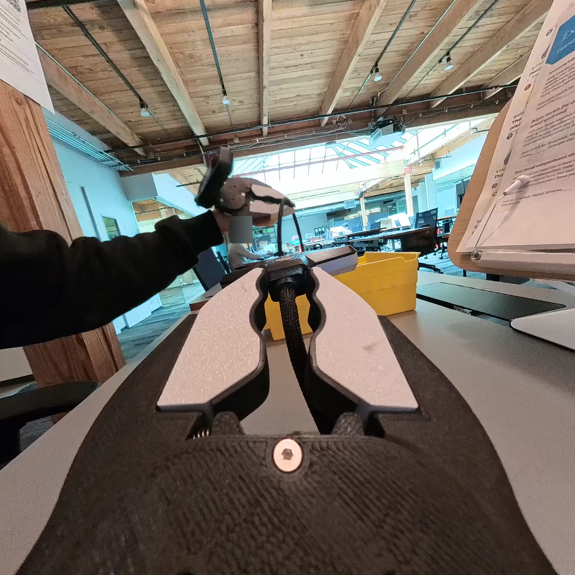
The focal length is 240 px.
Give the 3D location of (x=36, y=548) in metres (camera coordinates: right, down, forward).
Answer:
(-0.043, 0.045, 0.041)

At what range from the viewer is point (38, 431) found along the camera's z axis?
1.12 meters

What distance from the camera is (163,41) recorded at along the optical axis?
106.62 inches

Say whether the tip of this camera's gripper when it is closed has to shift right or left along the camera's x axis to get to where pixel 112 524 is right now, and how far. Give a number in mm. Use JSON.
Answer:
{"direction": "left", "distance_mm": 30}

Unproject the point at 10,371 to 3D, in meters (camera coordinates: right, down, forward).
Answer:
(-3.004, 0.914, 2.615)

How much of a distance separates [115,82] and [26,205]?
12.906 ft

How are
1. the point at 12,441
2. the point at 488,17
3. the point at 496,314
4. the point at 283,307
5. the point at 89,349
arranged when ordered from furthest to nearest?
the point at 488,17
the point at 89,349
the point at 12,441
the point at 496,314
the point at 283,307

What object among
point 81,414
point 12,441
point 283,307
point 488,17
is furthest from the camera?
point 488,17

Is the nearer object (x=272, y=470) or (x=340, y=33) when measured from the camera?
(x=272, y=470)

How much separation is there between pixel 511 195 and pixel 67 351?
108.7 cm

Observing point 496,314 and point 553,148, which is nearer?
point 553,148

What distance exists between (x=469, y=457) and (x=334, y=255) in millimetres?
120

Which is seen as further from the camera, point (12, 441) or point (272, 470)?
point (12, 441)

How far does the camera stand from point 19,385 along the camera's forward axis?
2.62m

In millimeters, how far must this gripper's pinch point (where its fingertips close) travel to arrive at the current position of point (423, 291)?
502

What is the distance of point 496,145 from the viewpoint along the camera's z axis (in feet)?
1.00

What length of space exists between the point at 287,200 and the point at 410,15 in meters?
4.54

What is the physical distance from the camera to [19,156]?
2.211 ft

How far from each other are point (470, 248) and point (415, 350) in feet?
0.92

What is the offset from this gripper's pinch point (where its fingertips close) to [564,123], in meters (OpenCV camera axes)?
(0.274, -0.154, 0.094)

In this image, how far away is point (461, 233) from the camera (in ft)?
1.06

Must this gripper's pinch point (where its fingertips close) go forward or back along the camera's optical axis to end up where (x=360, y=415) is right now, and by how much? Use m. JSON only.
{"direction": "back", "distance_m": 0.081}

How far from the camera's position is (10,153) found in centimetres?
65.8

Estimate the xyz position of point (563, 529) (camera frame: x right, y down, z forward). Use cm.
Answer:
(13.2, 11.6, 11.6)

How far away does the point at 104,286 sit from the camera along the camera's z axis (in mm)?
398

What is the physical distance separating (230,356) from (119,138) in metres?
5.40

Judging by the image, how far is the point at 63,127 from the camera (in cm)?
325.5
